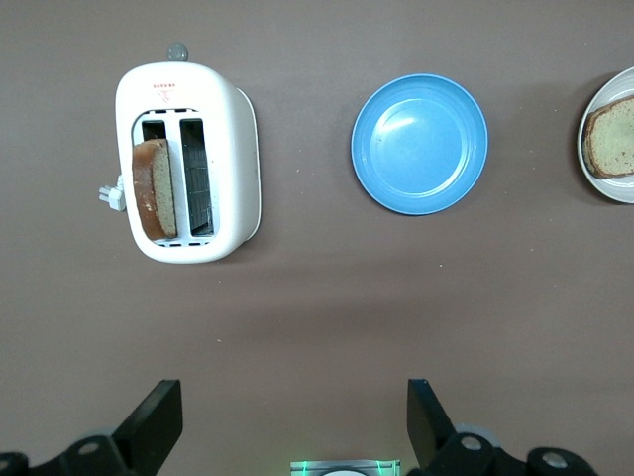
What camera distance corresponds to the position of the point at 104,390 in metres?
0.649

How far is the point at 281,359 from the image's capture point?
64.0cm

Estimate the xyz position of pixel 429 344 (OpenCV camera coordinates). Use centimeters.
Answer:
(18.1, 17.0, 63.7)

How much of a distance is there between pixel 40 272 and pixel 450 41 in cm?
72.2

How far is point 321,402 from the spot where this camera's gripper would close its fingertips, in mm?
536

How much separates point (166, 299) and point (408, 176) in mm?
429

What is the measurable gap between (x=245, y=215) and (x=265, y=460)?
1.552 ft

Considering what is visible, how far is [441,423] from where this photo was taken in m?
0.116

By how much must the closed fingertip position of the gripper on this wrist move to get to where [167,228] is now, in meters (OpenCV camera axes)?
(-0.151, -0.077, 0.242)

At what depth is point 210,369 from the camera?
64.3cm

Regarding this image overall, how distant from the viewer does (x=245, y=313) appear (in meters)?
0.624

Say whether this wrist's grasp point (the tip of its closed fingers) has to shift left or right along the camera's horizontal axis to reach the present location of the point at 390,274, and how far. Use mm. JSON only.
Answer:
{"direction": "right", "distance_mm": 123}

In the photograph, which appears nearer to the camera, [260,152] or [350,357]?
[260,152]

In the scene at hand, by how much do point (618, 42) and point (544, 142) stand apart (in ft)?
0.547

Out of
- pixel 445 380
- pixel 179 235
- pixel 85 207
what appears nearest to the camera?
pixel 179 235

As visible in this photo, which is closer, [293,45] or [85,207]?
[293,45]

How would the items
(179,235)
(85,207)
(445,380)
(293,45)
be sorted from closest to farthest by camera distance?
(179,235) < (293,45) < (85,207) < (445,380)

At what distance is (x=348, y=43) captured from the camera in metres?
0.548

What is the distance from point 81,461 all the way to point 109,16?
0.624m

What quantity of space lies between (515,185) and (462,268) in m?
0.150

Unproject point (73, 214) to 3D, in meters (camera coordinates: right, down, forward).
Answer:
(-0.383, -0.043, 0.591)

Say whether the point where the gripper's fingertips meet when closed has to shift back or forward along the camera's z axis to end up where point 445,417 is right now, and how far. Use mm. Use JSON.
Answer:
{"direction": "back", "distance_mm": 44}

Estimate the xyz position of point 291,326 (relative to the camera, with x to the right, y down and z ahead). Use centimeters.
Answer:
(-4.7, 13.8, 62.9)

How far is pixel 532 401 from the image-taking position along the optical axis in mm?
660

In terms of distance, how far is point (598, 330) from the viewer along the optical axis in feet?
2.086

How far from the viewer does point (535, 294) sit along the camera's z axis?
0.623 metres
